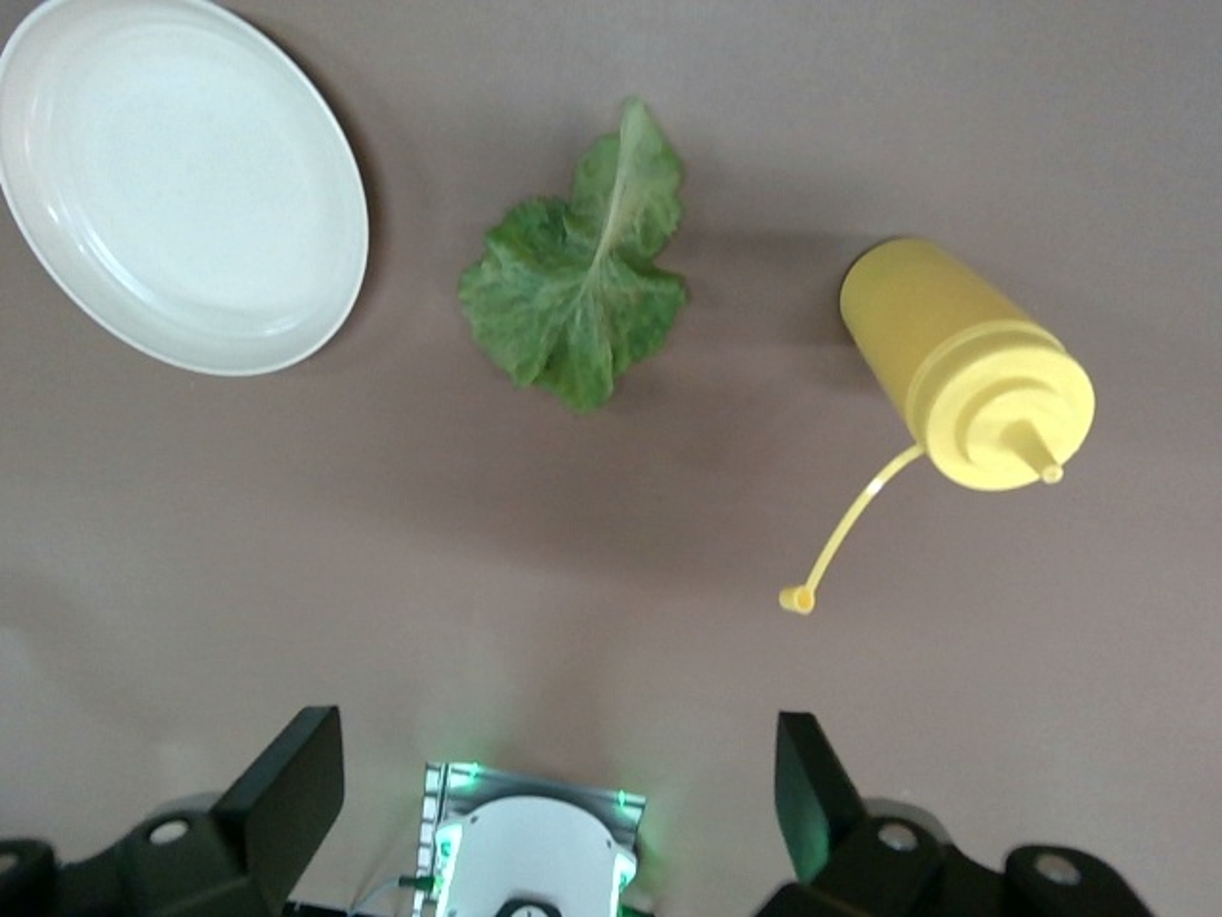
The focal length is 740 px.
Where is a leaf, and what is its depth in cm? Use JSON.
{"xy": [566, 297], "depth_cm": 41.4}
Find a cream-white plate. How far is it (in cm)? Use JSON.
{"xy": [180, 176], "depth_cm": 40.6}
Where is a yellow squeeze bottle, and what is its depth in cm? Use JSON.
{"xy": [995, 402], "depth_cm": 26.8}
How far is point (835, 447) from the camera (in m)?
0.472
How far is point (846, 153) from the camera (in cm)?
38.6
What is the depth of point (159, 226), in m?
0.420
